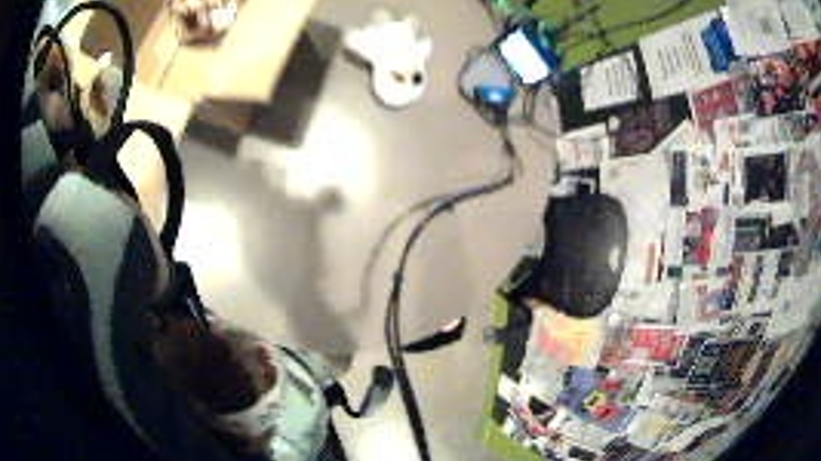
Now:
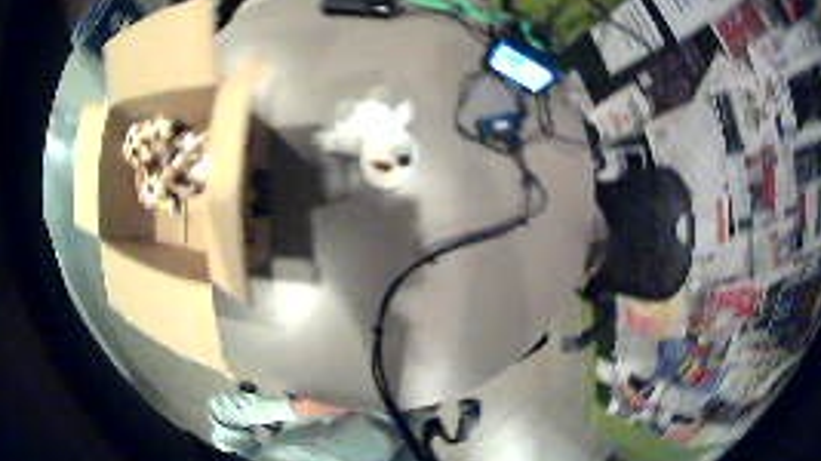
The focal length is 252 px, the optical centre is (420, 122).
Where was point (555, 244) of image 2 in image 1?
[509, 220]
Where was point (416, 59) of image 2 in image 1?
[442, 16]
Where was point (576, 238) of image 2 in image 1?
[527, 223]
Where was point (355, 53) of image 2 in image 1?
out of view
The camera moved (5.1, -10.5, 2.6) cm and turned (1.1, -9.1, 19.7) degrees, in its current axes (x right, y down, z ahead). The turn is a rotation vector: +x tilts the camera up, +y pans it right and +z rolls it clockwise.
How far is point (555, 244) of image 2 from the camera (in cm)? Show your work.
Same point in image 1: (509, 220)
Lens distortion: too large to triangulate
Depth ~ 38.1 cm
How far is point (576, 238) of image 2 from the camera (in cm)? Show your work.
Same point in image 1: (527, 223)
Lens distortion: too large to triangulate
Depth ~ 39.3 cm
